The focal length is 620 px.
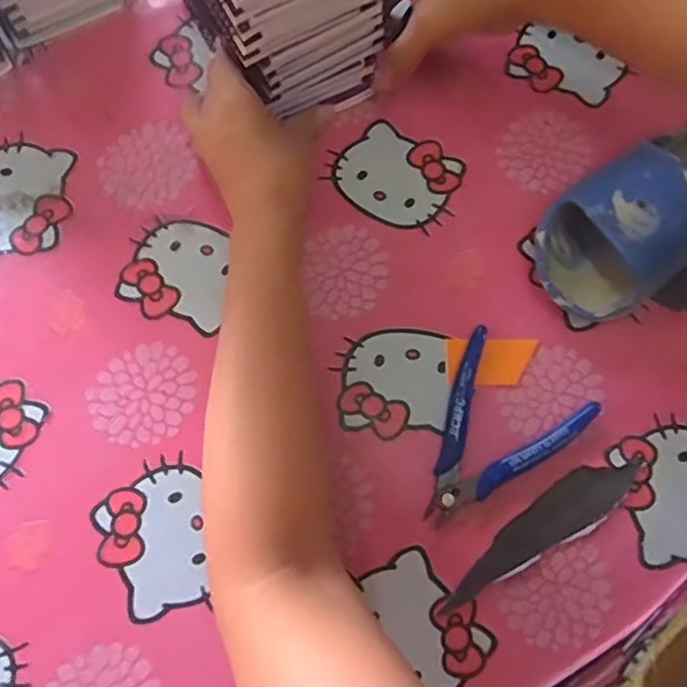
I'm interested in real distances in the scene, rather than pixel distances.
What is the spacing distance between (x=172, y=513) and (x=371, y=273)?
0.196 meters

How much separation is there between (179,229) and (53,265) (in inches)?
3.37

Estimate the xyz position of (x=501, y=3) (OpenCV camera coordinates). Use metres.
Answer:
(0.093, -0.200, 0.363)

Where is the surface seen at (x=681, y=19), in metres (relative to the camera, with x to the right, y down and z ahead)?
(0.181, -0.173, 0.330)

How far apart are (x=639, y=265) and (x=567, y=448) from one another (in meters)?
0.119

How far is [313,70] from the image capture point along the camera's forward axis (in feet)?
1.359

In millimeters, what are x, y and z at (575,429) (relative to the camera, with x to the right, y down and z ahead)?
(140, 52, 373)

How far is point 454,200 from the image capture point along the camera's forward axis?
0.426 metres

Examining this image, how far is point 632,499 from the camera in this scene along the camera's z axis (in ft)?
1.226

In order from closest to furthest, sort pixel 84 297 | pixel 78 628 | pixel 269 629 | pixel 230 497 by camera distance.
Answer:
1. pixel 269 629
2. pixel 230 497
3. pixel 78 628
4. pixel 84 297

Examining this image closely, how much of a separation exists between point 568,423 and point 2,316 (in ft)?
1.190

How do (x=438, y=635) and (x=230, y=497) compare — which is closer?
(x=230, y=497)

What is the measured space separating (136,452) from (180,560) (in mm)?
70

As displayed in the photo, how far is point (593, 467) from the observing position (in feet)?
1.243

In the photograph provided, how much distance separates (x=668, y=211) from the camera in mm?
365

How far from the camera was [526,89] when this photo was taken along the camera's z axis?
452 mm

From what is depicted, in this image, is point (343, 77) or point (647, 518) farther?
point (343, 77)

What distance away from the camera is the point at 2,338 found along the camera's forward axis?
395mm

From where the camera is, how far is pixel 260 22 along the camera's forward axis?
353mm

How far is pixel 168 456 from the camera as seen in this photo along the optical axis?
0.377 meters

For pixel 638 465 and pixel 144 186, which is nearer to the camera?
pixel 638 465

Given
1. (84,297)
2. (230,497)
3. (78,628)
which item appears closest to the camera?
(230,497)

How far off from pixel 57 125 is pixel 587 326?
38.6 centimetres
